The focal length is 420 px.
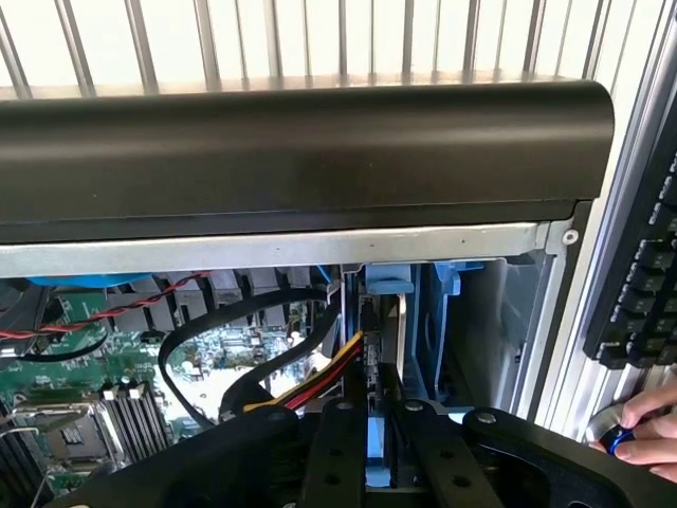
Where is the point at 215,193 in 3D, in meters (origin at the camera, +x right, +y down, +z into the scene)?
(-0.034, -0.018, 0.115)

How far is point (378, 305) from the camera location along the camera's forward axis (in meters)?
0.158

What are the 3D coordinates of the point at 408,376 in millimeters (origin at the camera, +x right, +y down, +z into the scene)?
(34, 57, 201)

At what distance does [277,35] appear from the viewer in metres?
0.252

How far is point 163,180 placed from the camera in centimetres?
11.3

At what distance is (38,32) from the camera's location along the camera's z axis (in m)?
0.244

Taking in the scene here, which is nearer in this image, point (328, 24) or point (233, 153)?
point (233, 153)

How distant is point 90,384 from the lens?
0.342m

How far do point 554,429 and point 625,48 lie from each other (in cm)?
34.4

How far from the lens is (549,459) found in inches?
3.41

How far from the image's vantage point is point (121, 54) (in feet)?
0.823

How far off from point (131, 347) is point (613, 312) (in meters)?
0.383

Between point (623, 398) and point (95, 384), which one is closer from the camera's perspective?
point (95, 384)

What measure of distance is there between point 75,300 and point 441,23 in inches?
12.42

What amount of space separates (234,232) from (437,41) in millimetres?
207

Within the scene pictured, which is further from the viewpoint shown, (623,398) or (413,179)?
(623,398)

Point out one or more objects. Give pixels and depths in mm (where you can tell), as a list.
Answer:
- disk (376,435)
- keyboard (647,270): 297 mm

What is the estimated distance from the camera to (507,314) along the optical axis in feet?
0.598
